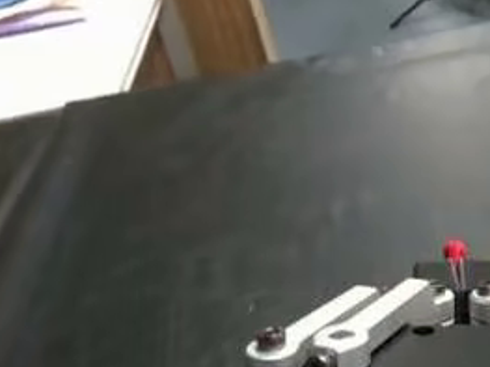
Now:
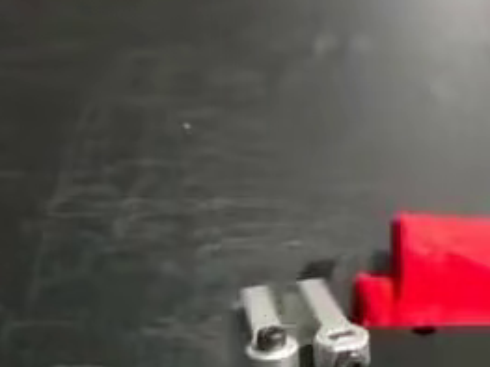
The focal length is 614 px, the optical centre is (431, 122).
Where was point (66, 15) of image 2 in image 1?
[133, 233]
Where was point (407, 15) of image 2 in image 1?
[398, 161]
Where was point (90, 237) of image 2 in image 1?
out of view
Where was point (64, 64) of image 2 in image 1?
[144, 276]
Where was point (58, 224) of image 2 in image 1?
out of view
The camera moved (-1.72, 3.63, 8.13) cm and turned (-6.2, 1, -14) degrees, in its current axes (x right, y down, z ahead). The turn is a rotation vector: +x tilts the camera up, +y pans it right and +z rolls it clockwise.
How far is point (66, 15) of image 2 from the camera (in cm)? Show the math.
Match in image 1: (133, 233)
Lens distortion: small
Corrected for the turn = (133, 233) rotated by (6.2, -1, 14) degrees = (112, 90)
Parallax in y = 90 - 15 = 75 px
Pixels from centre = 90 - 122 = -32 px
Depth = (focal length * move down - pixels from centre * move ahead) / parallax = (614 * 3.63 - (-32) * 8.13) / 75 = (2228.82 - (-260.16)) / 75 = 2488.98 / 75 = 33.2 cm
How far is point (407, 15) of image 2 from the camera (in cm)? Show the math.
Match in image 1: (398, 161)
Lens distortion: small
Corrected for the turn = (398, 161) rotated by (6.2, -1, 14) degrees = (387, 85)
Parallax in y = 85 - 15 = 70 px
Pixels from centre = 85 - 122 = -37 px
Depth = (focal length * move down - pixels from centre * move ahead) / parallax = (614 * 3.63 - (-37) * 8.13) / 70 = (2228.82 - (-300.81)) / 70 = 2529.63 / 70 = 36.1 cm
